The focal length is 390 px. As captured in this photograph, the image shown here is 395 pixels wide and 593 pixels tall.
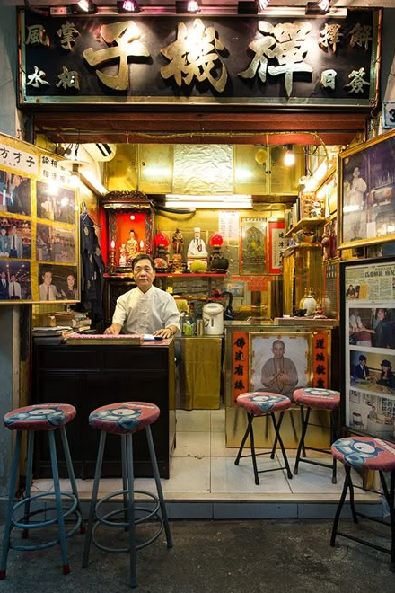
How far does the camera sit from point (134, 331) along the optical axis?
4361mm

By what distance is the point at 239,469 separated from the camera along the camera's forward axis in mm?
3572

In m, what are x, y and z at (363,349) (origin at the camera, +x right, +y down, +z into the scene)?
(1.30, 0.41, 3.07)

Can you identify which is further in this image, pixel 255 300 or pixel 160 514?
pixel 255 300

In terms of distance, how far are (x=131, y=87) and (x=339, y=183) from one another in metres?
1.95

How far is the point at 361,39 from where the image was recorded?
10.3ft

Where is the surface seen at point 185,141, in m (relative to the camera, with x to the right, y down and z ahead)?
(-0.12, -1.56, 3.92)

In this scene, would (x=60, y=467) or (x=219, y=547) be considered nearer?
(x=219, y=547)

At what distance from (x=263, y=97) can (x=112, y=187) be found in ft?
13.9

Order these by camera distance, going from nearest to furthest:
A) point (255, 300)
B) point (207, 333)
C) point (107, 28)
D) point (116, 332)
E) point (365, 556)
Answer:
point (365, 556)
point (107, 28)
point (116, 332)
point (207, 333)
point (255, 300)

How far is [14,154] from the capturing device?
3143mm

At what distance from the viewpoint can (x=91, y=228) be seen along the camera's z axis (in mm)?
5434

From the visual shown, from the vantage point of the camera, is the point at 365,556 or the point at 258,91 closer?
the point at 365,556

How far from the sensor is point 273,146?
6835mm

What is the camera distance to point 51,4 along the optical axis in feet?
10.6

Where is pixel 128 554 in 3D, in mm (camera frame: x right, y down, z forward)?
(-454, 1706, 2613)

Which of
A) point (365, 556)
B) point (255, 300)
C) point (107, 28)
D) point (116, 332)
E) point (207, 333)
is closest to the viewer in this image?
point (365, 556)

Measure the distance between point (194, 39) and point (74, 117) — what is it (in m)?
1.19

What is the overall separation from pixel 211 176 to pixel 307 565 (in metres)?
5.82

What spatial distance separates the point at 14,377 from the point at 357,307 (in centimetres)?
283

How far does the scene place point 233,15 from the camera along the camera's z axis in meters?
3.15

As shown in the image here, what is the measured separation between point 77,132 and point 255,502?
363cm

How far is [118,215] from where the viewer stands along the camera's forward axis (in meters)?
6.81
